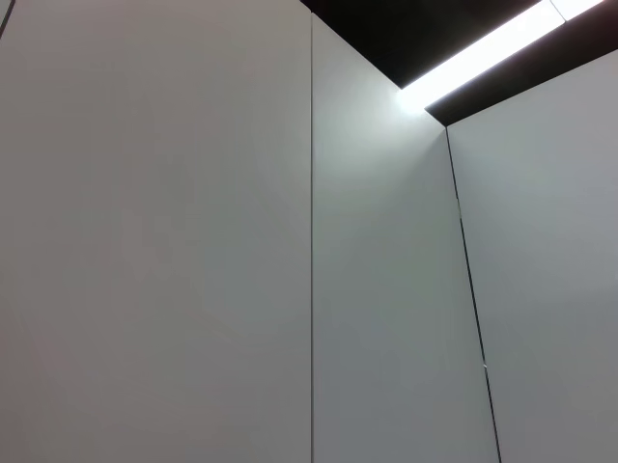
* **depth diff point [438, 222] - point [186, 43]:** 38 cm.
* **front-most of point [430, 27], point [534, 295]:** Point [534, 295].
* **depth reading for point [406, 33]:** 292 cm.
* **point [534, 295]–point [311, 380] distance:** 51 cm.
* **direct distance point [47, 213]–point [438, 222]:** 73 cm.
